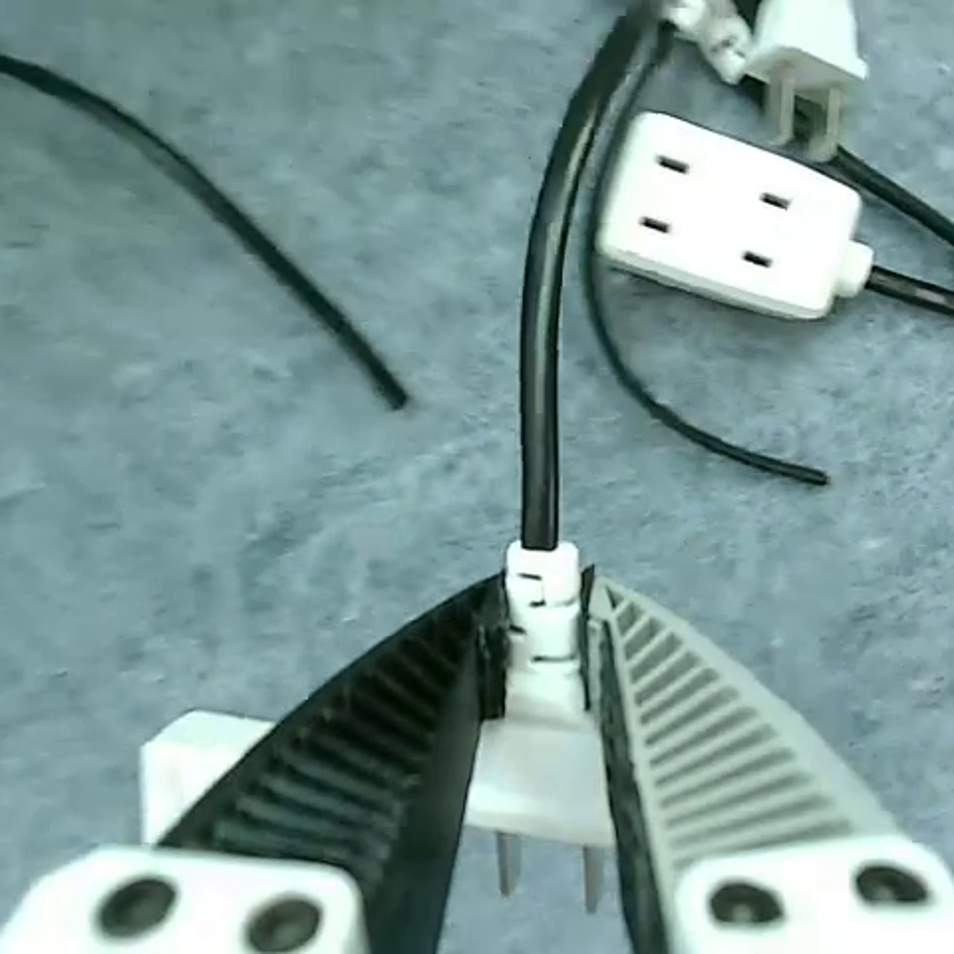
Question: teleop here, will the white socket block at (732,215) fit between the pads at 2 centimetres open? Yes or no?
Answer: No.

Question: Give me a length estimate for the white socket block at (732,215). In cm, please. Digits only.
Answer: 5.8

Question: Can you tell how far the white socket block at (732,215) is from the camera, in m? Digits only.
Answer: 0.182

